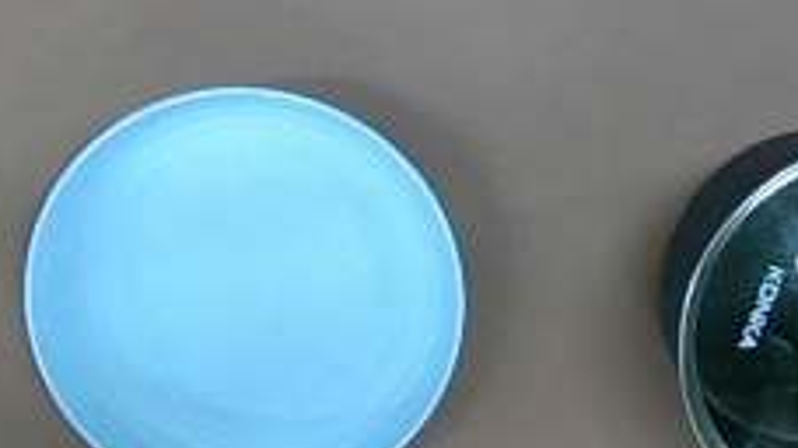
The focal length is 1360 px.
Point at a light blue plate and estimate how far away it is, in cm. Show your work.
Location: (239, 260)
Endpoints: (26, 297), (463, 297)
Apparent size = 463 - 26 = 437 px
Real size: about 20.0 cm
Depth = focal length * real size / apparent size = 1360 * 20.0 / 437 = 62.2 cm
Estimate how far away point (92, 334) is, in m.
0.631
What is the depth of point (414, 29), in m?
0.624
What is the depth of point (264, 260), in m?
0.634
